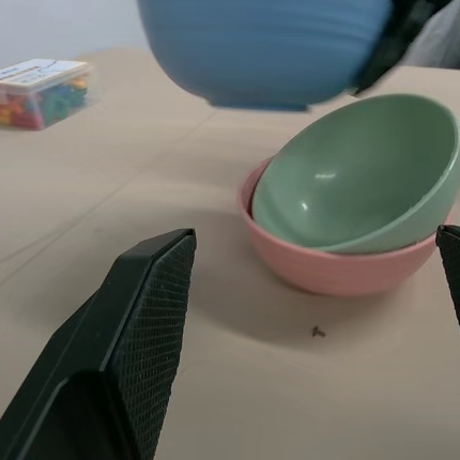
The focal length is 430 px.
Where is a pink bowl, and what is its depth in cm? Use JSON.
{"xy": [315, 272], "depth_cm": 23.0}
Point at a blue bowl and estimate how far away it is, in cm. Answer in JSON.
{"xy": [248, 36], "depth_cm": 19.9}
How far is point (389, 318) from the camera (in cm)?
24.7
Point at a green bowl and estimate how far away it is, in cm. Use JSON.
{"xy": [365, 182], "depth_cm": 30.1}
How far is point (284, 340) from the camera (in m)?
0.24
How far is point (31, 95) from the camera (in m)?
0.50
